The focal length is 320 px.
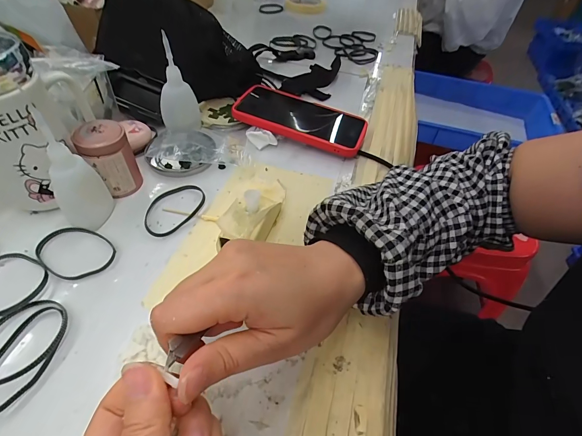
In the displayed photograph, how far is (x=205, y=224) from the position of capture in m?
0.315

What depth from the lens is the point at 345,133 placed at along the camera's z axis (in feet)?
1.312

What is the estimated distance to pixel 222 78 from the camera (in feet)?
1.441

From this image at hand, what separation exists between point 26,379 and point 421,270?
0.296 m

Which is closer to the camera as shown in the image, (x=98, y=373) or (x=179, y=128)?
(x=98, y=373)

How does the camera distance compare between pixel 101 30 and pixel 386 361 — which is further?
pixel 101 30

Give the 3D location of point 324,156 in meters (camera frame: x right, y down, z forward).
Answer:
(0.041, -0.076, 0.397)

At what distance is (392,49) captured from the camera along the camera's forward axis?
2.165 feet

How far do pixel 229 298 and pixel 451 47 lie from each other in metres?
1.327

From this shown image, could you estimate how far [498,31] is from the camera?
3.758 ft

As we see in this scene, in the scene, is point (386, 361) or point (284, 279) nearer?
point (284, 279)

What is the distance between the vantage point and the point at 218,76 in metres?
0.438

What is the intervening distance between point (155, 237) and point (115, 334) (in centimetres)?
9.1

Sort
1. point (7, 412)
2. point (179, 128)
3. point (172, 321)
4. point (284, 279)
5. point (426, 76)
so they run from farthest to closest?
point (426, 76) > point (179, 128) > point (7, 412) > point (284, 279) > point (172, 321)

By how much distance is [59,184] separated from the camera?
0.872 ft

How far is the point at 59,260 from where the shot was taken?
275 millimetres

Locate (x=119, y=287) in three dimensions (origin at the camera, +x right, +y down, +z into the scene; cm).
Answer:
(-14.2, 5.8, 26.3)

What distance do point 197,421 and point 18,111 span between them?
0.262 m

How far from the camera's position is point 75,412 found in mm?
204

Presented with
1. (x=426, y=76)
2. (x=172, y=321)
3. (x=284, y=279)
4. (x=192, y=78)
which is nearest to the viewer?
(x=172, y=321)

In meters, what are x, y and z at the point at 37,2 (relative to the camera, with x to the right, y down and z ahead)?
(-0.305, -0.259, 0.384)

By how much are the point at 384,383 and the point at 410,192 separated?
149 millimetres

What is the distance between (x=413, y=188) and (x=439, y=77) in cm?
120.6
